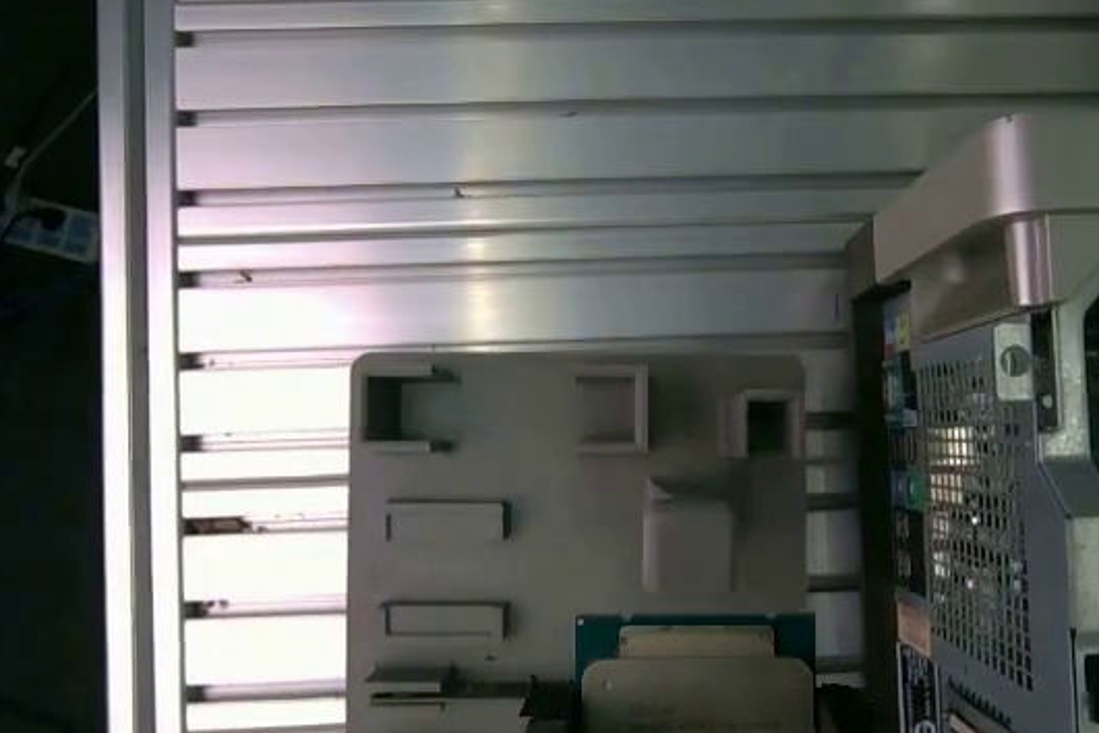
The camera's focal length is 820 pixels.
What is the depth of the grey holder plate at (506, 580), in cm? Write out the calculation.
Physical size ≈ 21.6 cm
Edges: (348, 569), (806, 569)
Size in pixels = 806 - 348 = 458 px
Distance = focal length · physical size / size in pixels = 820 · 21.6 / 458 = 38.7 cm
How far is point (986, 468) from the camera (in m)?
0.28
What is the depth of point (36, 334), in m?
1.17
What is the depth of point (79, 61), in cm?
118.8
